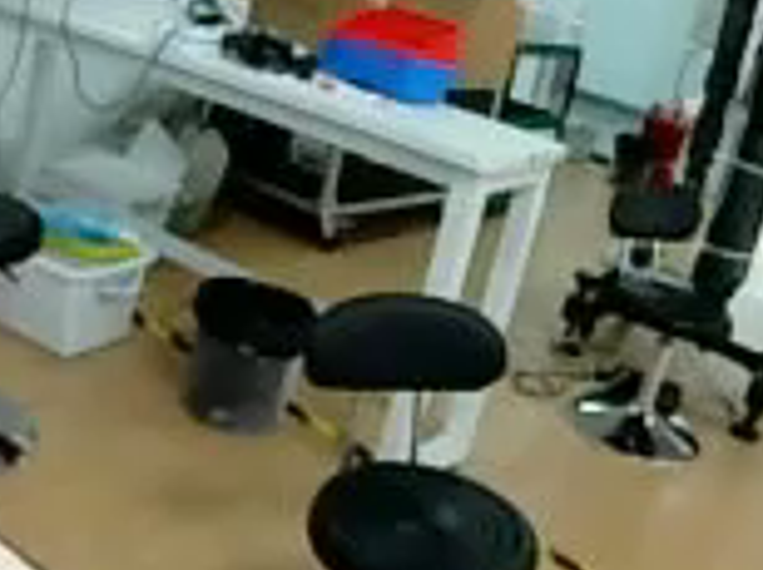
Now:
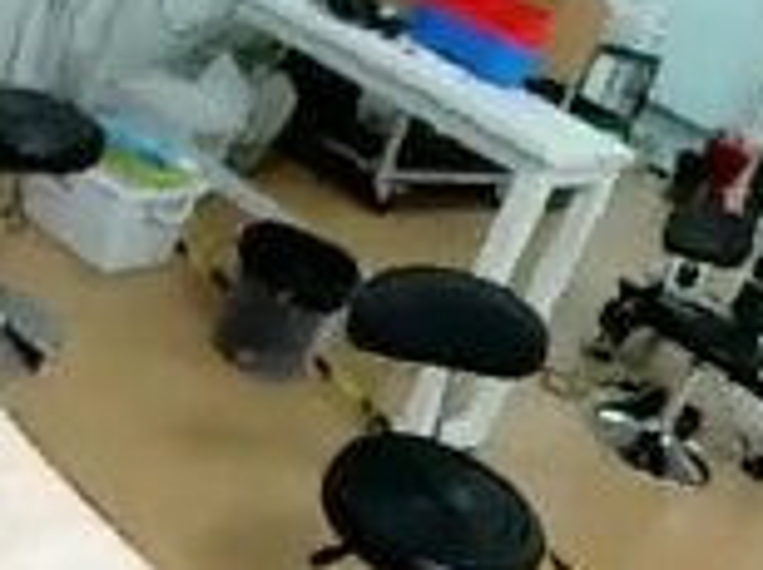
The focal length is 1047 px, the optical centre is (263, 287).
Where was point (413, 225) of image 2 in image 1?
[363, 256]
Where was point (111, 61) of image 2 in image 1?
[40, 147]
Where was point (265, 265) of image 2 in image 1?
[221, 321]
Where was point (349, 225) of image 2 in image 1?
[299, 267]
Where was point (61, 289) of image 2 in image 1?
[25, 380]
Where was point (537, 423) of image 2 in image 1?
[515, 428]
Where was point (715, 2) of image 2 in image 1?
out of view
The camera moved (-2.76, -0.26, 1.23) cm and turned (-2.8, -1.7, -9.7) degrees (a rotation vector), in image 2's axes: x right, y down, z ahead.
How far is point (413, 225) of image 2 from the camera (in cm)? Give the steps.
In image 1: (363, 256)
Lens distortion: small
Corrected for the turn = (363, 256) rotated by (2.8, 1.7, 9.7) degrees = (403, 225)
Shift in x = 403 - 413 = -10 px
Pixels from centre = 403 - 263 = 140 px
Depth = (focal length × move right - pixels from centre × move ahead) / shift = (1047 × (-2.76) - 140 × 1.23) / (-10) = (-2889.72 - 172.2) / (-10) = -3061.92 / (-10) = 306.2 cm
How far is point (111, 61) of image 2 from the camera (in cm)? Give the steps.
In image 1: (40, 147)
Lens distortion: small
Corrected for the turn = (40, 147) rotated by (2.8, 1.7, 9.7) degrees = (101, 62)
Shift in x = 101 - 111 = -10 px
Pixels from centre = 101 - 263 = -162 px
Depth = (focal length × move right - pixels from centre × move ahead) / shift = (1047 × (-2.76) - (-162) × 1.23) / (-10) = (-2889.72 - (-199.26)) / (-10) = -2690.46 / (-10) = 269.0 cm
